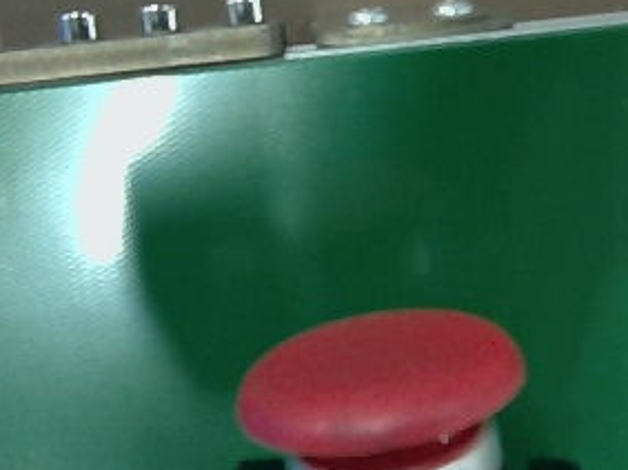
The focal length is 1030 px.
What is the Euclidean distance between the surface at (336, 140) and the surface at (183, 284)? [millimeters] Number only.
37
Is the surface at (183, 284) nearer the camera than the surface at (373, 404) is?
No
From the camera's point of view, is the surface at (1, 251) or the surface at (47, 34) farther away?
surface at (47, 34)
